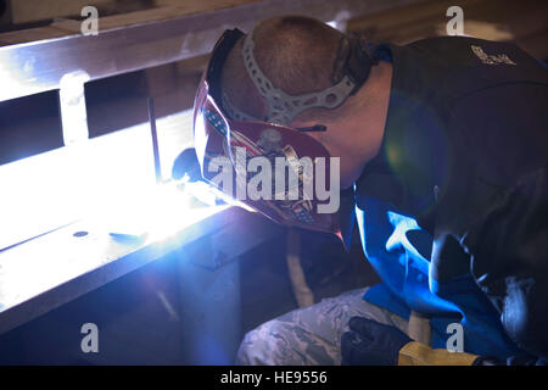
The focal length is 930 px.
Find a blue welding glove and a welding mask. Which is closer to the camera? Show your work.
Blue welding glove: at (372, 343), depth ~ 144.3 cm
Welding mask: at (274, 139), depth ~ 124.4 cm
Depths: 124.4 < 144.3
Closer: welding mask
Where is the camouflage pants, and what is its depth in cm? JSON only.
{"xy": [311, 333], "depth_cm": 154.1}
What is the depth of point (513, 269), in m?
1.205
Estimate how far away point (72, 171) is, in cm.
154.5
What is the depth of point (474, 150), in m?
1.226
